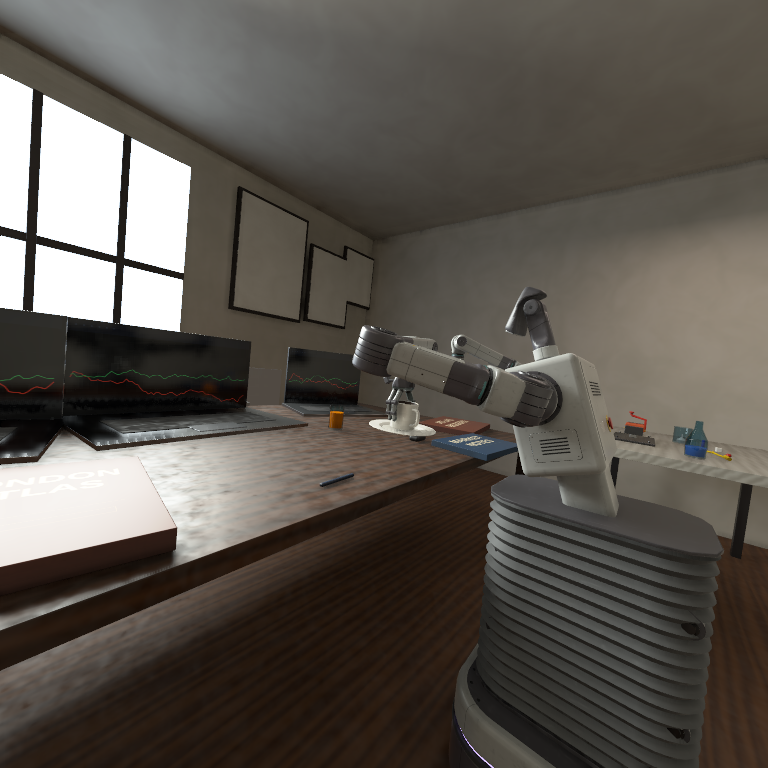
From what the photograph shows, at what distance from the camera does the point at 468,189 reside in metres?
3.444

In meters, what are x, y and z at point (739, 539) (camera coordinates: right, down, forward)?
(2.496, 1.092, 2.337)

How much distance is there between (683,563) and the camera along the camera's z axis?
662mm

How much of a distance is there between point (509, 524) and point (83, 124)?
3790 millimetres

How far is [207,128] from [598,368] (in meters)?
4.198

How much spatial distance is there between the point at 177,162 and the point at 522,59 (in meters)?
2.833

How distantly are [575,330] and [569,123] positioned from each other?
1.754 m

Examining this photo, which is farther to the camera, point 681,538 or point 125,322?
point 125,322

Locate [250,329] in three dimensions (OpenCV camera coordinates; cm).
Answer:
(-149.7, -61.1, 373.2)

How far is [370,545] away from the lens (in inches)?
79.61

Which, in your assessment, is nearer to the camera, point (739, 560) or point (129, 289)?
point (739, 560)

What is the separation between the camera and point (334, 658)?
122.6cm

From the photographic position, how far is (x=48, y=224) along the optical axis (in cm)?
238.8

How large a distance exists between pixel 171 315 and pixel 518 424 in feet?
10.872

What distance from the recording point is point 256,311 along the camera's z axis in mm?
3689

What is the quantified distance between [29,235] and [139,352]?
1.782m

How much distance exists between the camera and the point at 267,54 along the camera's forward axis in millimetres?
2132

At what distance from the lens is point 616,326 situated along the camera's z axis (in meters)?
3.159

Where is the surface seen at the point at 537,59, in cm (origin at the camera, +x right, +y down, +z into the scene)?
(91.5, -193.5, 198.4)

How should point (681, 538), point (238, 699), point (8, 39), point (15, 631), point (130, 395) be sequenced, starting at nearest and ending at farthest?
point (15, 631) → point (681, 538) → point (238, 699) → point (130, 395) → point (8, 39)

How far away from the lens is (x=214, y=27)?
198.9 cm

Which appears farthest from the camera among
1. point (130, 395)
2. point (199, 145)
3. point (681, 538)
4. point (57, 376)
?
point (199, 145)
